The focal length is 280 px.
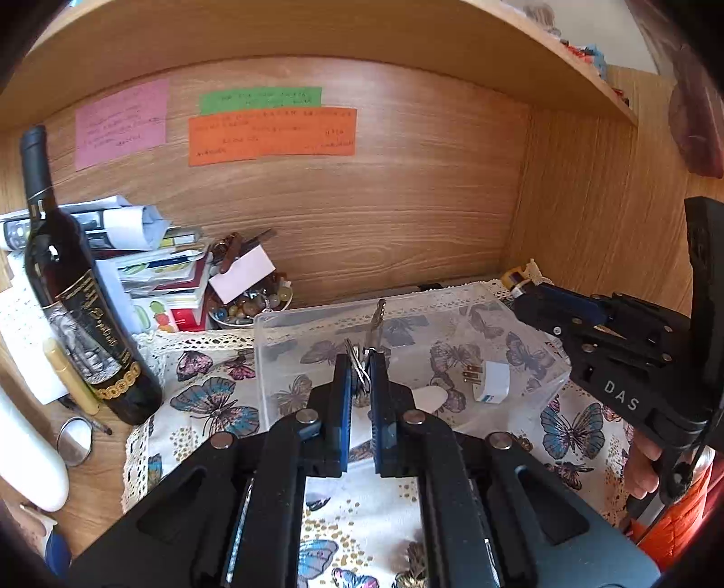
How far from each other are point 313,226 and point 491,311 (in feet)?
0.941

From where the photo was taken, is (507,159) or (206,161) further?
(507,159)

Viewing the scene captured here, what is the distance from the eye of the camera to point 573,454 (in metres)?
0.186

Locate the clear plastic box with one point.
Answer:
(290, 324)

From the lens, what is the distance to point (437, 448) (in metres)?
0.063

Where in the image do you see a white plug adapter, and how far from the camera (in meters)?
[491, 382], 0.241 meters

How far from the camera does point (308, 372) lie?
280mm

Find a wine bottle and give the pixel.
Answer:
(75,294)

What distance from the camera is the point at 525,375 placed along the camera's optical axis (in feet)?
0.930

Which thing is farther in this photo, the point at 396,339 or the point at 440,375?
the point at 396,339

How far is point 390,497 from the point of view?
17.3 cm

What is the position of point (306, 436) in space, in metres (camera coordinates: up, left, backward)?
(-0.042, 0.016, -0.072)

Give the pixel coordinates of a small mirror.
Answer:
(75,446)

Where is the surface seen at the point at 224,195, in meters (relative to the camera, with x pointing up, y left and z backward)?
(0.118, 0.168, -0.295)

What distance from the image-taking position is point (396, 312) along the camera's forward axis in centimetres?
37.2

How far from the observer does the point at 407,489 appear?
17.8cm

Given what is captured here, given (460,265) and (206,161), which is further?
(460,265)

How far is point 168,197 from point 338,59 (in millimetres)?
264

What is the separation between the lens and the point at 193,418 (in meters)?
0.204

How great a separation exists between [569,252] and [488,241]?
0.529ft

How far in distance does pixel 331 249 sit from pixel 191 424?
0.283 m
